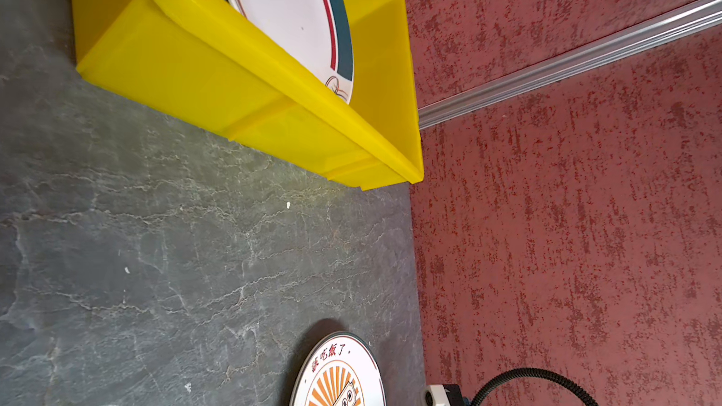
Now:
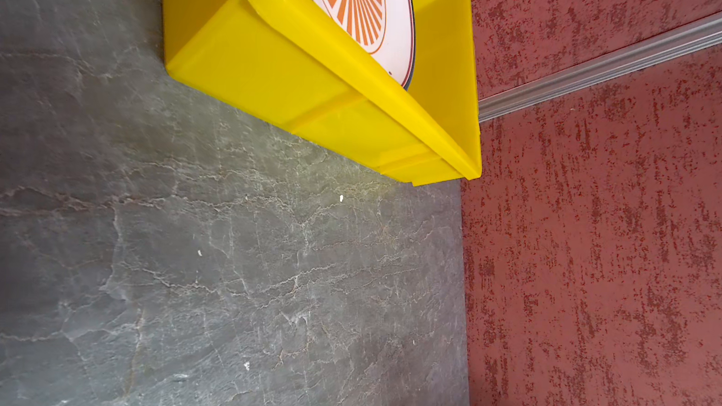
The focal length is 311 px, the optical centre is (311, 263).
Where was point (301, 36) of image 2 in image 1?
[219, 40]
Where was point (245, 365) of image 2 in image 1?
[186, 386]
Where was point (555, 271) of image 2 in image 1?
[497, 265]
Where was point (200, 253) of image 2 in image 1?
[127, 270]
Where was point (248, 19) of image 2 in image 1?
[159, 19]
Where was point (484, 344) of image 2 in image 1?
[438, 338]
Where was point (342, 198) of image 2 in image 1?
[289, 205]
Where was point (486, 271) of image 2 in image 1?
[436, 269]
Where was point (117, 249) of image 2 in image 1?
[22, 272]
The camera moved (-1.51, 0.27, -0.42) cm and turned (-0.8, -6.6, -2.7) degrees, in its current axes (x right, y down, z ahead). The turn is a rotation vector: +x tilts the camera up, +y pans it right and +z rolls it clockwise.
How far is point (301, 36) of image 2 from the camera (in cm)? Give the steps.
Same point in image 1: (219, 40)
Lens distortion: small, but non-square pixels can throw off triangulation
Depth by eye ≈ 13.9 cm
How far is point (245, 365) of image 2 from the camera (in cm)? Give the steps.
Same point in image 1: (186, 386)
Lens distortion: small, but non-square pixels can throw off triangulation
Depth by eye ≈ 21.6 cm
